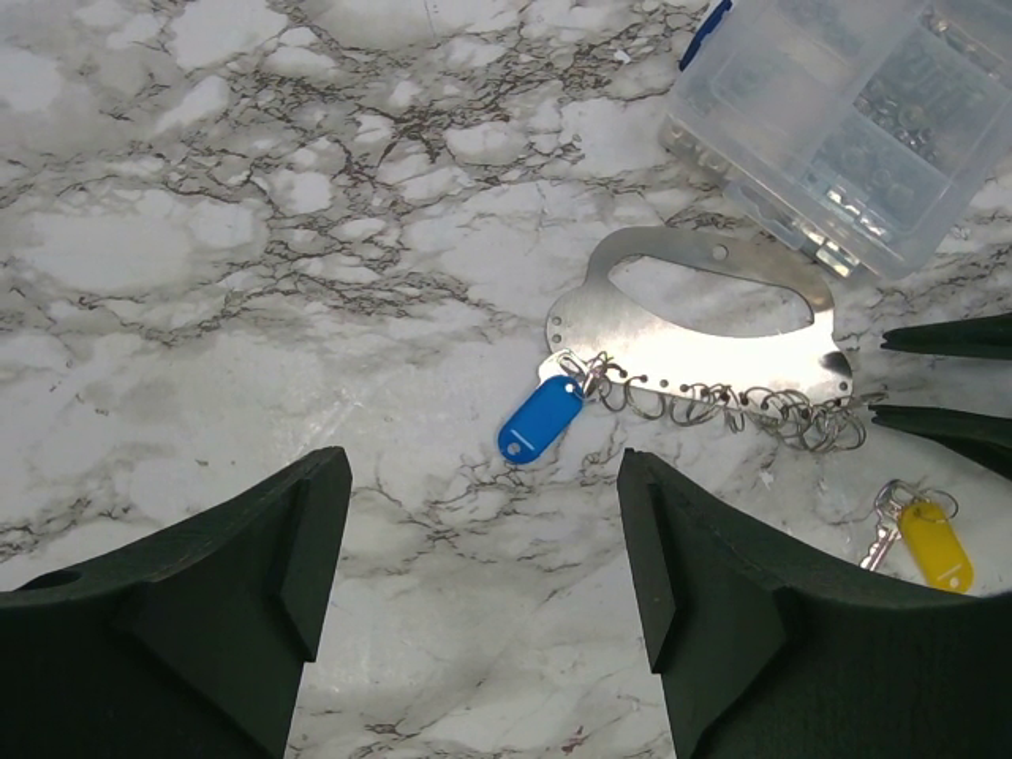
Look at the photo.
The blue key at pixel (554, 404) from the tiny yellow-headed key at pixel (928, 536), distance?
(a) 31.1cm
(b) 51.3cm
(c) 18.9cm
c
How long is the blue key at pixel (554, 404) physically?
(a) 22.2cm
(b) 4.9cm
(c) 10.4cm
b
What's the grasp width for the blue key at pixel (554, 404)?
2.2cm
